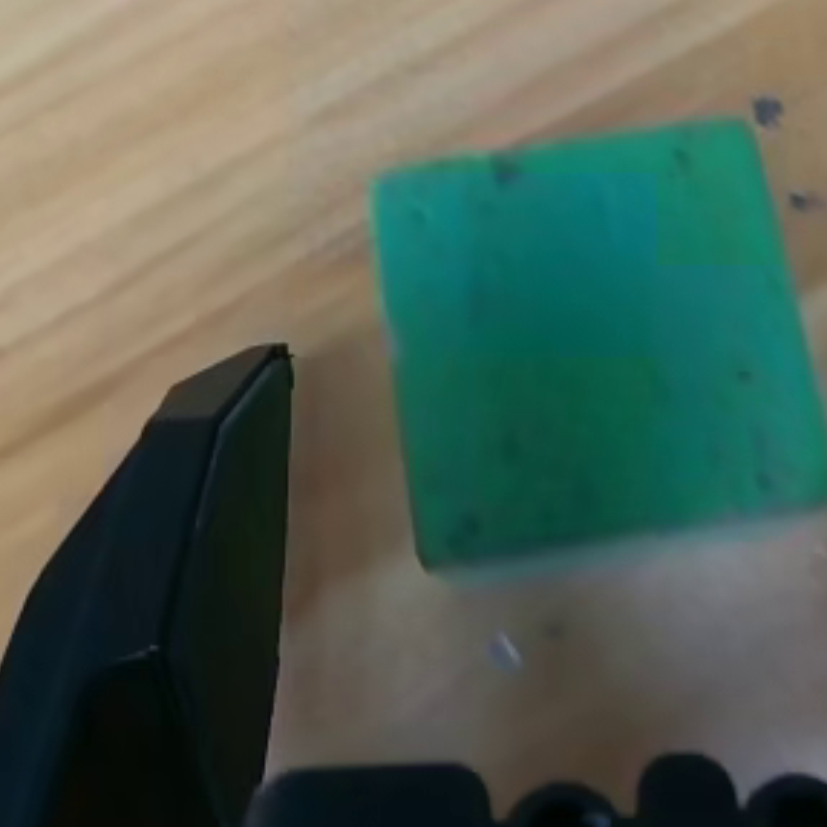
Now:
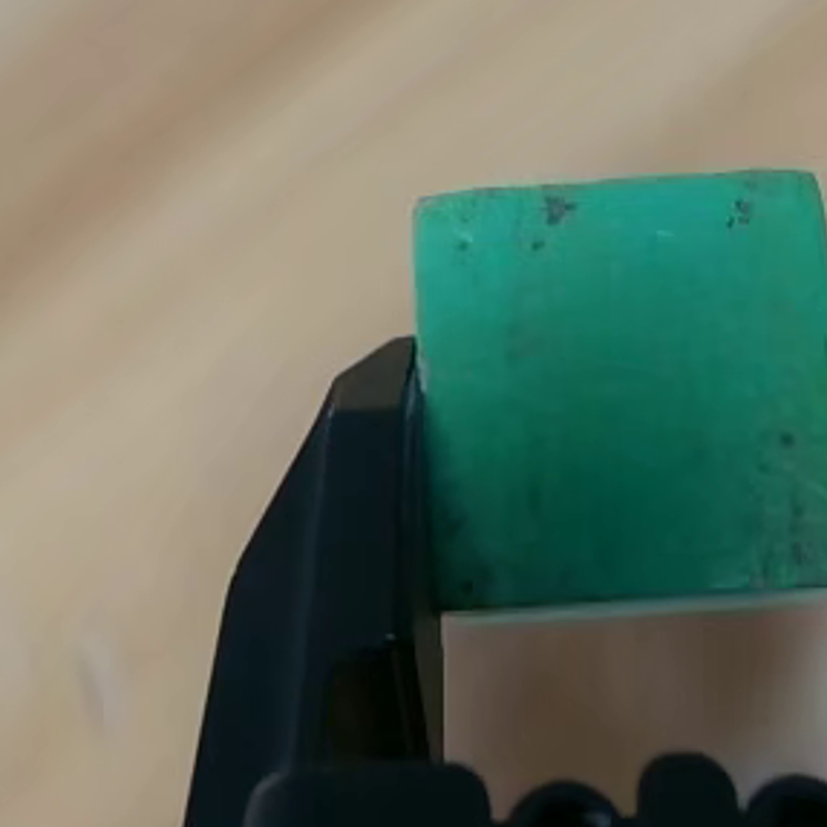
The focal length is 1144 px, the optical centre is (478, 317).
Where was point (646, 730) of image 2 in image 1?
hidden
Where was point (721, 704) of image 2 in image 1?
hidden
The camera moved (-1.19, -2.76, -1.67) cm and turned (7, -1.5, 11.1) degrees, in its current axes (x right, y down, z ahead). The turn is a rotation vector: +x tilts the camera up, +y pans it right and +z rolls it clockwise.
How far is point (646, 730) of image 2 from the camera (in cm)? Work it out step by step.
Same point in image 1: hidden, so can't triangulate
Estimated depth ≈ 15.9 cm
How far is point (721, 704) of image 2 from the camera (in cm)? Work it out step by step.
Same point in image 1: hidden, so can't triangulate
Estimated depth ≈ 15.9 cm
